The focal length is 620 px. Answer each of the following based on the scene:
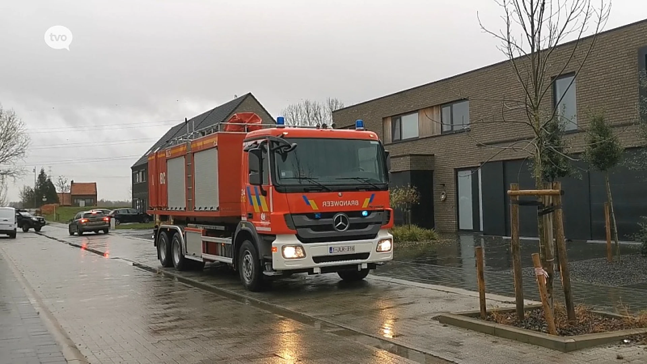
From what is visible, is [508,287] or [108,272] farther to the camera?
[108,272]

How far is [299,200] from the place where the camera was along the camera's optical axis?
10414 mm

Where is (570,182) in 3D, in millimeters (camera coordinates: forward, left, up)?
(19000, -7566, -26)

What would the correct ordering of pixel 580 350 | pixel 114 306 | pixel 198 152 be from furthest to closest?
pixel 198 152, pixel 114 306, pixel 580 350

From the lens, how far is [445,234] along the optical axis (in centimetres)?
2388

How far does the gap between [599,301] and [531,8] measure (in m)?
4.33

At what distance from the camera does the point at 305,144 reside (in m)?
10.8

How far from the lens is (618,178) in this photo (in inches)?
691

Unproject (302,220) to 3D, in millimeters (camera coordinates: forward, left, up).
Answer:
(10422, 359, -642)

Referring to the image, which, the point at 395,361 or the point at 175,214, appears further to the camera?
the point at 175,214

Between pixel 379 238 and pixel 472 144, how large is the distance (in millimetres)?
13683

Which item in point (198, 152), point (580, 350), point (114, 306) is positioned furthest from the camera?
point (198, 152)

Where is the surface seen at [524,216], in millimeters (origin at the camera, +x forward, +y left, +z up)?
(20750, -6731, -1143)

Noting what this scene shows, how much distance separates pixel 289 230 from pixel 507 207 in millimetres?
13210

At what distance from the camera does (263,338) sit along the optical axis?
7.48m

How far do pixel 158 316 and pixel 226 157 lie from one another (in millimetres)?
3868

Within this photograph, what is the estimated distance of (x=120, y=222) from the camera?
51.1m

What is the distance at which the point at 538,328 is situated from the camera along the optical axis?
693 centimetres

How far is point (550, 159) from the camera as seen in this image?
14.2 m

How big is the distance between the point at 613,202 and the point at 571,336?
1264 cm

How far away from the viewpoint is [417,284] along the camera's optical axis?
11344mm

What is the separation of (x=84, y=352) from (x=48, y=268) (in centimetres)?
1122
